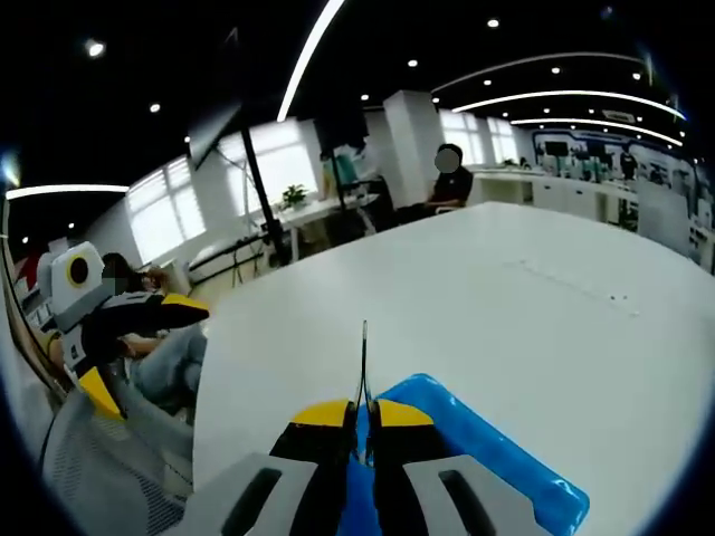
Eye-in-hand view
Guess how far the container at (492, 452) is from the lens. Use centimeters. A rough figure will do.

about 10 centimeters

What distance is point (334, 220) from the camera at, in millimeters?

about 2329 millimeters

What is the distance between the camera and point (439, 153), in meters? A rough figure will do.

about 1.66 meters

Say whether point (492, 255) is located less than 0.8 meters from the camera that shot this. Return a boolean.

true

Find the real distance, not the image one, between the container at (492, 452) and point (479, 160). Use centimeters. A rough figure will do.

about 560 centimeters

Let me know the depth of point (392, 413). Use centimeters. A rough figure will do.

about 9 centimeters

